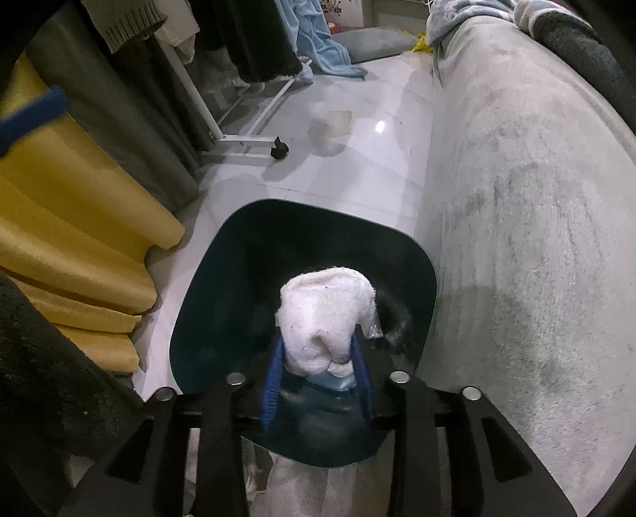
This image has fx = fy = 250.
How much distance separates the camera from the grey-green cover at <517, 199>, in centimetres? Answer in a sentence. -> From the look of it, the grey-green cover at <517, 199> is 9.7 centimeters from the camera.
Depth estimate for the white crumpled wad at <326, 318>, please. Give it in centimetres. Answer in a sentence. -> Measured from the camera, the white crumpled wad at <326, 318> is 10.4 centimeters away.
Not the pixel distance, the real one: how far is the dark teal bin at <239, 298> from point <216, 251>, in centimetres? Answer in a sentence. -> The direct distance between the dark teal bin at <239, 298> and point <216, 251> works out to 8.2 centimeters.
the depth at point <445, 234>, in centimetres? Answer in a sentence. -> From the look of it, point <445, 234> is 18.8 centimeters from the camera.
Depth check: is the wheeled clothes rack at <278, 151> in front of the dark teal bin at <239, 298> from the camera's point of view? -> No
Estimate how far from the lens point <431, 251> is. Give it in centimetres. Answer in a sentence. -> Relative to the camera, point <431, 251> sits at a depth of 21.9 centimeters.
